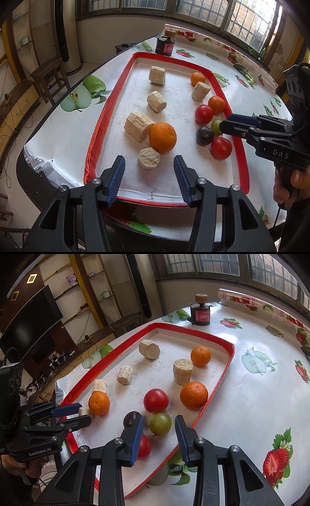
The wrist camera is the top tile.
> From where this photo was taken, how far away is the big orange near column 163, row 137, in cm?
12.7 cm.
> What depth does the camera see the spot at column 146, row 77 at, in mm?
239 mm.
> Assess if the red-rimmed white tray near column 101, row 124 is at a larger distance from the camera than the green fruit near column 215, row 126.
No.
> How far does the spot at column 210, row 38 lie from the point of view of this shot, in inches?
16.0 in.
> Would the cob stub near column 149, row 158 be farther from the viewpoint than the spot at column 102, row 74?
No.
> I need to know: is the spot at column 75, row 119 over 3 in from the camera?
Yes.
